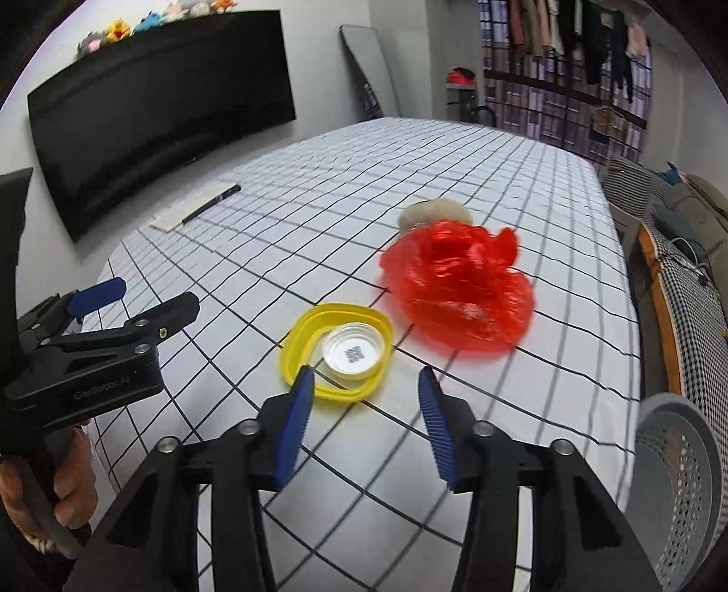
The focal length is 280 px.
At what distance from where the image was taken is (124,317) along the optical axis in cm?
25.3

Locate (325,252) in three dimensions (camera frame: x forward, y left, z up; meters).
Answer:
(0.291, 0.043, 0.062)

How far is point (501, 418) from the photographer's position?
6.02 inches

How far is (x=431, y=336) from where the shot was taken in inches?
7.49

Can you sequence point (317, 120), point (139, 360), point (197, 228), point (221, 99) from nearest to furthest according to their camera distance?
point (139, 360), point (197, 228), point (221, 99), point (317, 120)

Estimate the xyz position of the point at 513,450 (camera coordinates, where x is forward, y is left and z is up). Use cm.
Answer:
(6.6, -4.3, -4.0)

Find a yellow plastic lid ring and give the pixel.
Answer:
(302, 341)

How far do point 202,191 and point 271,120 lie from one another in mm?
1160

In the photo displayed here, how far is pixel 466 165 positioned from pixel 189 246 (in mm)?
506

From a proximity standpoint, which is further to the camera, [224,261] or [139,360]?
[224,261]

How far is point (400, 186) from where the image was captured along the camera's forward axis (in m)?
0.399

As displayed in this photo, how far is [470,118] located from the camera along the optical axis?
2.490 metres

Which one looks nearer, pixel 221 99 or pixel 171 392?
pixel 171 392

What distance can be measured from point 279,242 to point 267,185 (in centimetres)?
24.1

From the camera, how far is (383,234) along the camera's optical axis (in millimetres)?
304

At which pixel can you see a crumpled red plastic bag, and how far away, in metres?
(460, 296), 0.174 metres

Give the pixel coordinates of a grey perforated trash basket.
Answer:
(678,482)

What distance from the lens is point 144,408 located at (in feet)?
0.563

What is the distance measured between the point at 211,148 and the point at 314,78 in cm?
95.2

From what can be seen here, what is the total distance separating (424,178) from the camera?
41.9 cm
